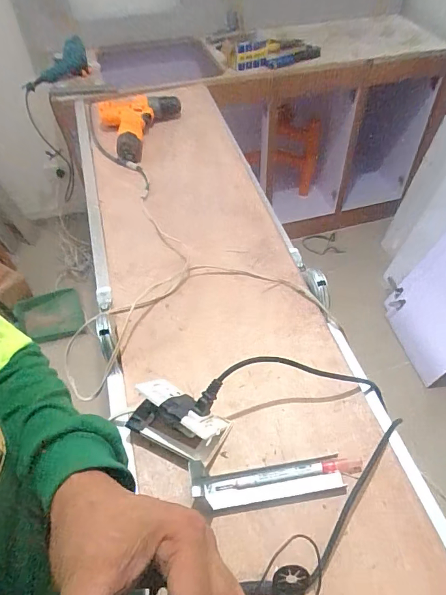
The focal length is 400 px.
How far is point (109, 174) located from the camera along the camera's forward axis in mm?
897

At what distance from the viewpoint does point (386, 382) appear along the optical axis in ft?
5.469

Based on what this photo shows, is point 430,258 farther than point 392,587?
Yes

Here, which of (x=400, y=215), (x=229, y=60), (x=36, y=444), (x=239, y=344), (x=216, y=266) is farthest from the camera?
(x=400, y=215)

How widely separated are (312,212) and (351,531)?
1985 mm

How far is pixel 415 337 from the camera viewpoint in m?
1.569

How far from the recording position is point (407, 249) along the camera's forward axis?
1689 millimetres

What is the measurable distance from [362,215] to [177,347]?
172.5 cm

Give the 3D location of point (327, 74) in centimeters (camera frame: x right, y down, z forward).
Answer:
(39.2, -81.6, 153.7)

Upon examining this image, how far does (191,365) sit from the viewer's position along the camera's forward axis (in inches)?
22.25

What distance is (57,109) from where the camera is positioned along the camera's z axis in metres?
1.447

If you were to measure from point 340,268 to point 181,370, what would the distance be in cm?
155.4

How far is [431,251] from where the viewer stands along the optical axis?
1555 millimetres

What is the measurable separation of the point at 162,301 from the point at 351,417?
333 millimetres

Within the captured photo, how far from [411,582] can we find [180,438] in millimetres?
288

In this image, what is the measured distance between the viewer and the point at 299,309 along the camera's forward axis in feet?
2.009

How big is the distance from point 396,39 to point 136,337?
176.5 centimetres

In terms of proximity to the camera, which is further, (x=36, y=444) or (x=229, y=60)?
(x=229, y=60)

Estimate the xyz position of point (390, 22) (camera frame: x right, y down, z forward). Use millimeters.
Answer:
(654, -1055, 1609)

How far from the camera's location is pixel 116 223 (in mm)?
790

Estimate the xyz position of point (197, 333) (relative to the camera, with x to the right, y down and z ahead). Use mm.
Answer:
(-37, 56, 603)

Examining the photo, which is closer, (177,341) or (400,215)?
(177,341)

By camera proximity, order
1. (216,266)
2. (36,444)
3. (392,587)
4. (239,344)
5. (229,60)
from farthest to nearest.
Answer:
(229,60), (216,266), (239,344), (392,587), (36,444)
